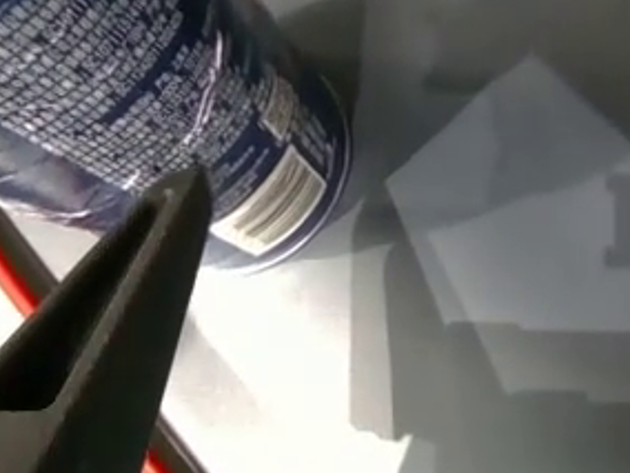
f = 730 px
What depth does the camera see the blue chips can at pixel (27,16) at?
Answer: 9.4 cm
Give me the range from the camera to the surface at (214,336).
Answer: 21.2 cm
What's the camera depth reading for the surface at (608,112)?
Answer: 19.3 cm
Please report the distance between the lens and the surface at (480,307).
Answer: 19.0 cm
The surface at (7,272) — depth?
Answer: 22.0 cm
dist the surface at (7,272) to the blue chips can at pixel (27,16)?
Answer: 14.0 cm
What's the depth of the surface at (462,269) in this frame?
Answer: 19.4 cm
